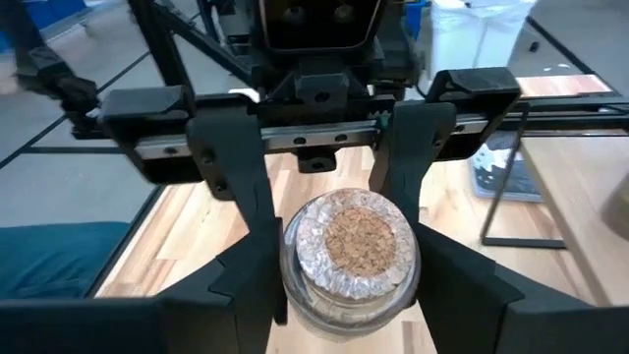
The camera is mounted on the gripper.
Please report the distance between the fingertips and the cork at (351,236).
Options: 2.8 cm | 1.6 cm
2.8 cm

